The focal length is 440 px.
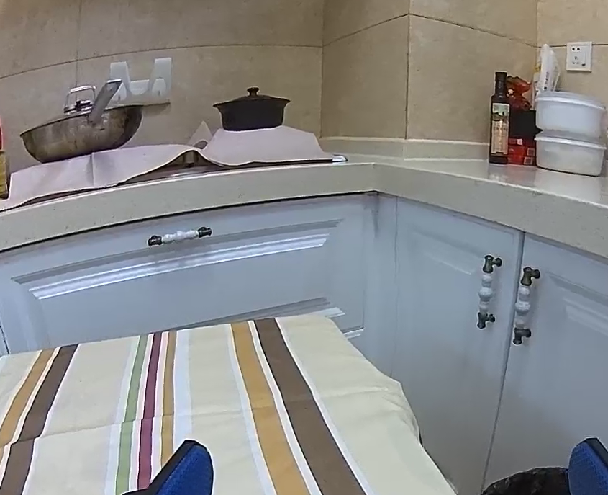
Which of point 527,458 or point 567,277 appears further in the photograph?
point 527,458

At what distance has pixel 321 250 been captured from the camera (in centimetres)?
91.6

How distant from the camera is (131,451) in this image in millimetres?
338

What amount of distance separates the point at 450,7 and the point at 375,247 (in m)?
0.641

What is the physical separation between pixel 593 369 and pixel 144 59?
4.197ft

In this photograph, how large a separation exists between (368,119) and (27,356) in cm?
96.1

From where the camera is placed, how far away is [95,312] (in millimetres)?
758

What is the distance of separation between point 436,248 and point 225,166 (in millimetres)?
424

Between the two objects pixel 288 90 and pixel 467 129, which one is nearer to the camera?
pixel 467 129

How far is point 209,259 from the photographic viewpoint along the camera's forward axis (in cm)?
82.9

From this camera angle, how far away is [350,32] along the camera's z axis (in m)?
1.196

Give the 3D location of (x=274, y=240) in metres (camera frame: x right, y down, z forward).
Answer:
(-0.058, -0.015, 0.878)

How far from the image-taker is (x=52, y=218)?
0.684 meters

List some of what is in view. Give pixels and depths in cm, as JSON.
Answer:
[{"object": "striped table", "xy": [67, 419], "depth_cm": 38.3}]

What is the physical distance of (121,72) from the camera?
1.096m

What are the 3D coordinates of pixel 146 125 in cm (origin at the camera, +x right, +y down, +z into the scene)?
(-47.5, -37.0, 123.2)

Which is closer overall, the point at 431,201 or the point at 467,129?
the point at 431,201

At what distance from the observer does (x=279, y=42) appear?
132.6 centimetres
